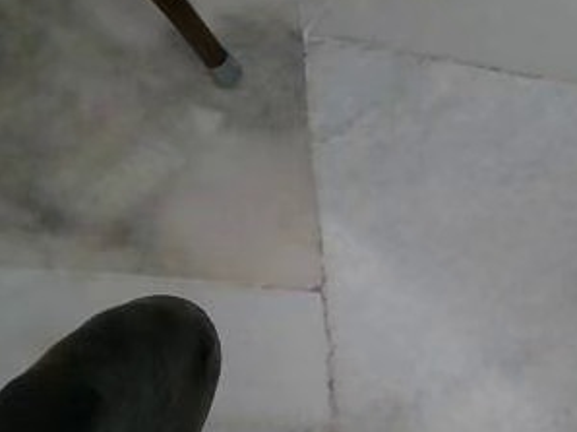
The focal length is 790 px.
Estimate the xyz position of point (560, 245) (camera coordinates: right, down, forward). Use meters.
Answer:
(0.232, 0.024, 0.648)

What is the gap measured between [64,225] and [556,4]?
1.547 ft

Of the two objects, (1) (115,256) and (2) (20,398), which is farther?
(1) (115,256)

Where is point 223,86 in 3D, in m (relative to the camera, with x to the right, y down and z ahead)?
(-0.054, -0.111, 0.715)

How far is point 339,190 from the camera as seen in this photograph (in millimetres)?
682

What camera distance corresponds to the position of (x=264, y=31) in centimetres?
72.3

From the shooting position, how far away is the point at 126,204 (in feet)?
2.30

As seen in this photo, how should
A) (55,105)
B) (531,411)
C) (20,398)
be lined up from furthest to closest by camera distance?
(55,105) → (531,411) → (20,398)

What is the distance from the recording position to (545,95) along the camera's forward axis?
2.231ft

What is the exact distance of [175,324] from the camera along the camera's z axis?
9.5 cm

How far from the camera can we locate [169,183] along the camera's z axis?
70.1 cm

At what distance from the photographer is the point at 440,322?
64.5 centimetres

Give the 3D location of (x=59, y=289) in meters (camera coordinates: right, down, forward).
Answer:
(-0.191, 0.065, 0.693)

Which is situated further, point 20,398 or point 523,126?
point 523,126

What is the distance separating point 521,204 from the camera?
0.66 m

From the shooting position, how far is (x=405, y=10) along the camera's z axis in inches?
28.05

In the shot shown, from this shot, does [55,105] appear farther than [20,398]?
Yes

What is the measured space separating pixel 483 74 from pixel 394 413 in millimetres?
305

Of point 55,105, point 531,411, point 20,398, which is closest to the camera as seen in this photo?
point 20,398

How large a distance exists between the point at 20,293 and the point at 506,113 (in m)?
0.44

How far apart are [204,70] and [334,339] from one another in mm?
262

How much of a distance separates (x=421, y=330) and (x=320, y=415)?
0.11 meters

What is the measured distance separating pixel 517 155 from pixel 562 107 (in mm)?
60
